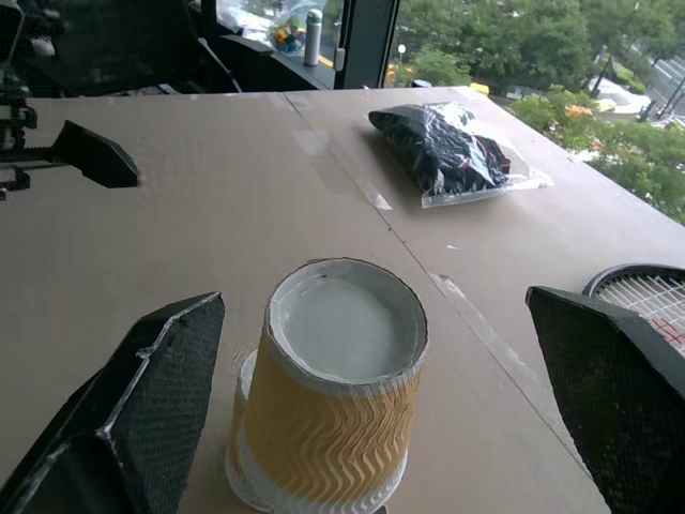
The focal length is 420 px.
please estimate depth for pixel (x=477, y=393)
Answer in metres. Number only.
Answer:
0.307
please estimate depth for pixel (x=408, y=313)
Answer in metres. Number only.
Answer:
0.145
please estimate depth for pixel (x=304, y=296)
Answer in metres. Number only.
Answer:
0.146
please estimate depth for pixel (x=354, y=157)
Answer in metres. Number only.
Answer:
0.541
